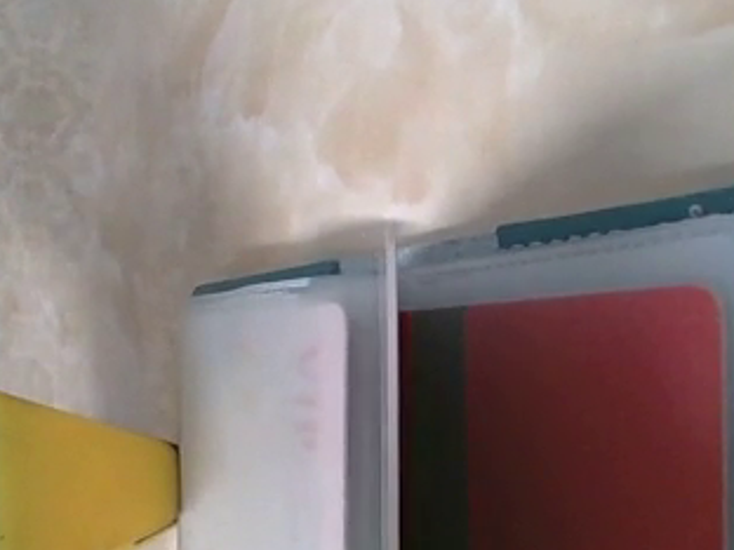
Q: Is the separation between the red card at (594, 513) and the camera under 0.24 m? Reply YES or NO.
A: YES.
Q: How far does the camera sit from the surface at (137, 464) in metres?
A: 0.168 m.
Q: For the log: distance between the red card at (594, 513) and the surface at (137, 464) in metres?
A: 0.097 m.
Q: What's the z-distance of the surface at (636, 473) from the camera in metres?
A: 0.094 m.
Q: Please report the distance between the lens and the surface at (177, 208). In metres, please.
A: 0.222 m.
